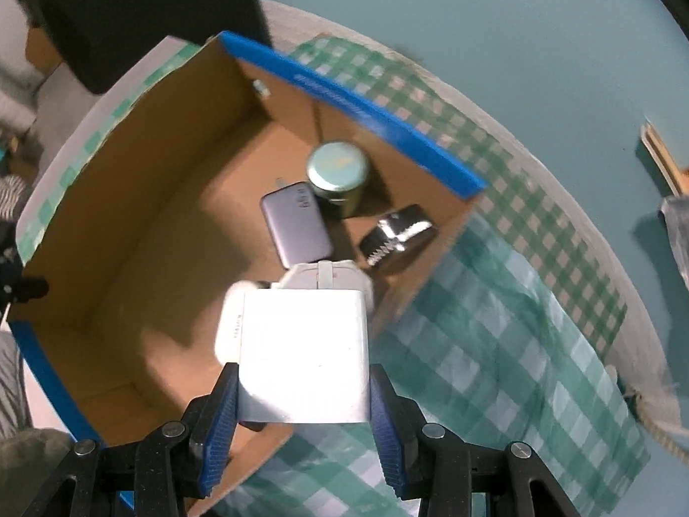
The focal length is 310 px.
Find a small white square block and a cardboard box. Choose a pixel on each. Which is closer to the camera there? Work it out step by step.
Small white square block: at (304, 358), depth ≈ 11.0 cm
Cardboard box: at (154, 229), depth ≈ 27.9 cm
Compare the depths: 11.0 < 27.9
Answer: small white square block
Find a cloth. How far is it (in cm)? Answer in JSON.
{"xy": [489, 353], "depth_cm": 23.8}
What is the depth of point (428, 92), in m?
0.580
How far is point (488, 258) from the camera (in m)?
0.241
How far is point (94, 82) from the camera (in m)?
0.642
